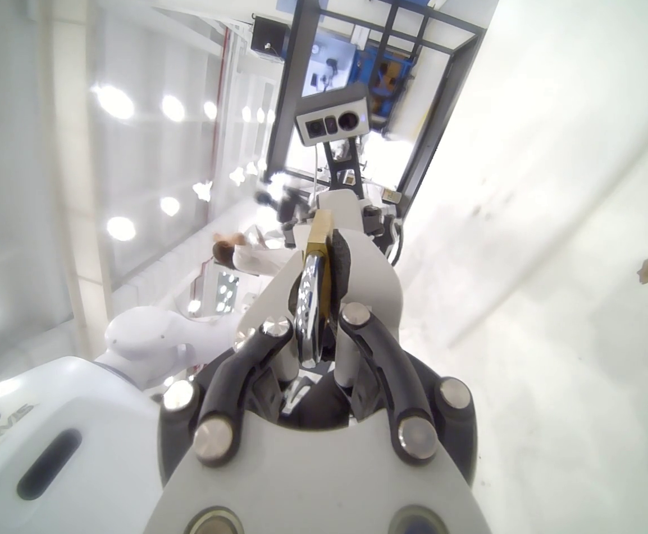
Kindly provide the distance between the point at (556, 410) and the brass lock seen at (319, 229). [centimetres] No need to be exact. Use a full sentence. The point at (556, 410) and the brass lock seen at (319, 229) are 17 centimetres apart.
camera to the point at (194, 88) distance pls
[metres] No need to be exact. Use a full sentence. From where the picture was taken, the point at (194, 88) is about 4.21 metres away.
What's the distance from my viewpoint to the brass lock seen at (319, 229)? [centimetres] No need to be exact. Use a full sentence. Measured from the camera, the brass lock seen at (319, 229) is 12 centimetres away.
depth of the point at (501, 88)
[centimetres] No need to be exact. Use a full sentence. The point at (501, 88) has a depth from the camera of 30 centimetres.
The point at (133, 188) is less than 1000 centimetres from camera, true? yes
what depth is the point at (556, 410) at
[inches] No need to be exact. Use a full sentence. Relative to the camera, the point at (556, 410) sits at a depth of 6 inches.
